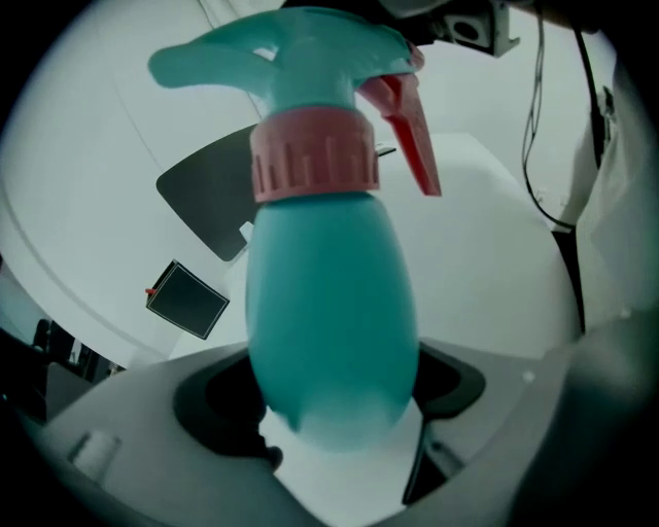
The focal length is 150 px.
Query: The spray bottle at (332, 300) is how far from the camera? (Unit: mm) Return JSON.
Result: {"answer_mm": 45}
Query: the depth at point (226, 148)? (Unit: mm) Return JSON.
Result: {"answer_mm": 258}
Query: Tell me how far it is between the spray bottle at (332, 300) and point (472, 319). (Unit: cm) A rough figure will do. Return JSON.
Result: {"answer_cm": 15}
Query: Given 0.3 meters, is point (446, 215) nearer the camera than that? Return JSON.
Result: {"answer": true}
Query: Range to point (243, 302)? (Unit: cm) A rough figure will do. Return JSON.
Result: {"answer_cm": 24}
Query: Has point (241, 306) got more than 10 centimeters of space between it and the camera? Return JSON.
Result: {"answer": true}
